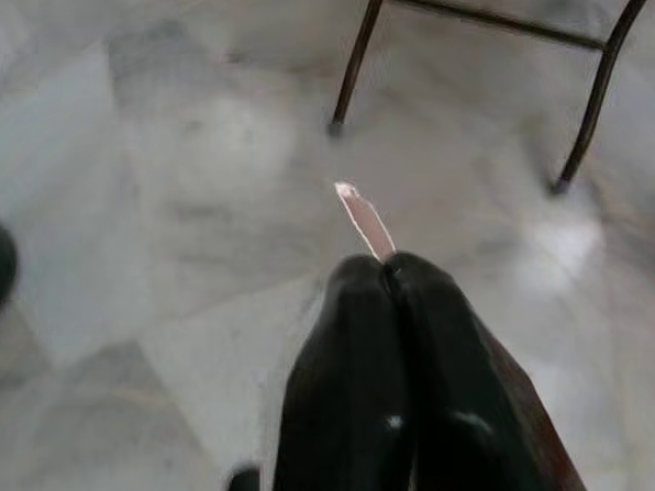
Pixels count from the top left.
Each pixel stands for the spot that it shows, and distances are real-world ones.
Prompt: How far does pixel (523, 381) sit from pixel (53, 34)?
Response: 1085 millimetres

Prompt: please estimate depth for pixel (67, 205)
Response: 801 millimetres

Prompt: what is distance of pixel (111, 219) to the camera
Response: 788 millimetres

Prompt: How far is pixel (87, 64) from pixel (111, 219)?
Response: 328 millimetres

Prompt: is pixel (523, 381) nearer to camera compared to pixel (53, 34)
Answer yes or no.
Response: yes

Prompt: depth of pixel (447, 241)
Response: 810 millimetres

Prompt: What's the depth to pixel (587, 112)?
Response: 778 millimetres

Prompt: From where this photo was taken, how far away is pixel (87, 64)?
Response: 857 millimetres

